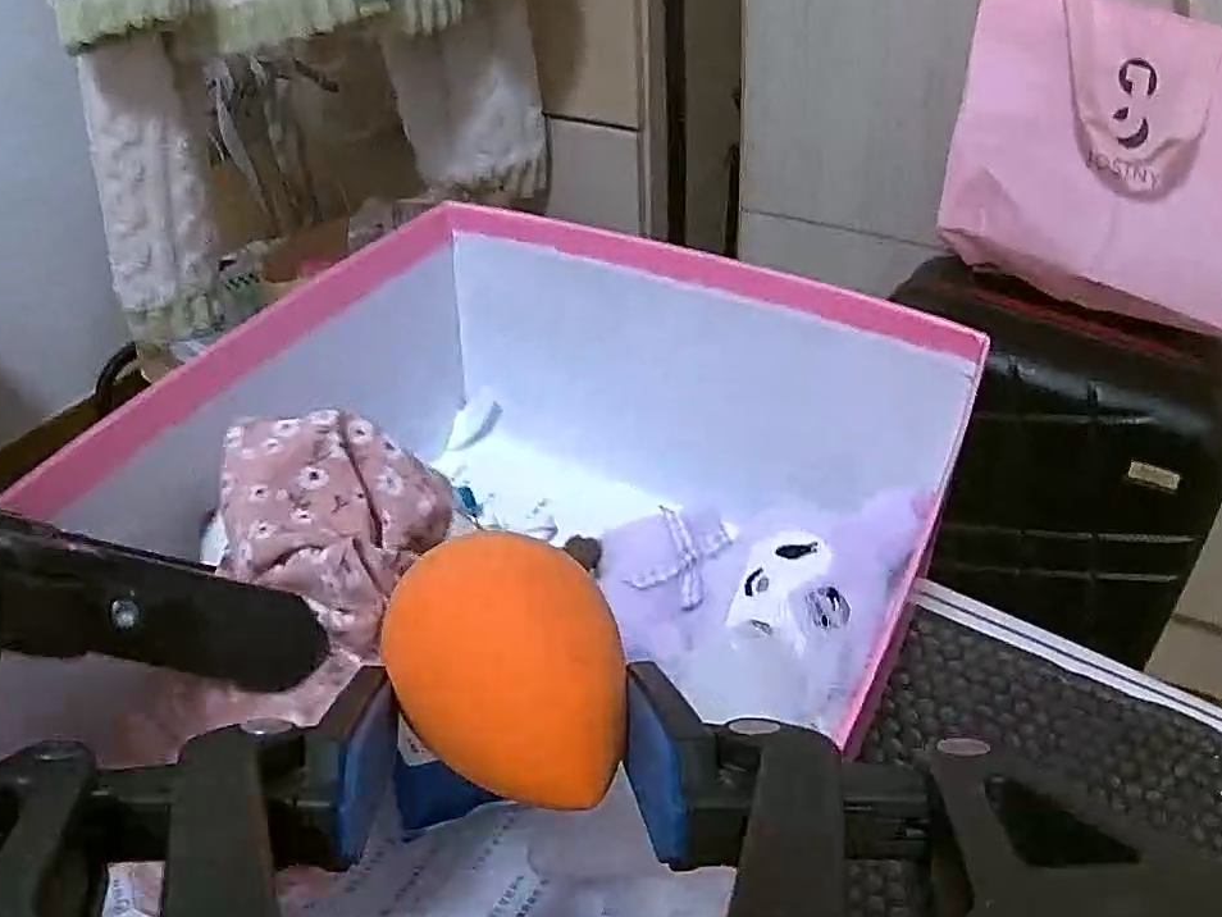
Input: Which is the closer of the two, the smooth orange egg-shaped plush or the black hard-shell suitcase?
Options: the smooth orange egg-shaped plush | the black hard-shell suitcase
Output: the smooth orange egg-shaped plush
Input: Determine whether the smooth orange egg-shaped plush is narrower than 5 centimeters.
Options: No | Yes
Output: Yes
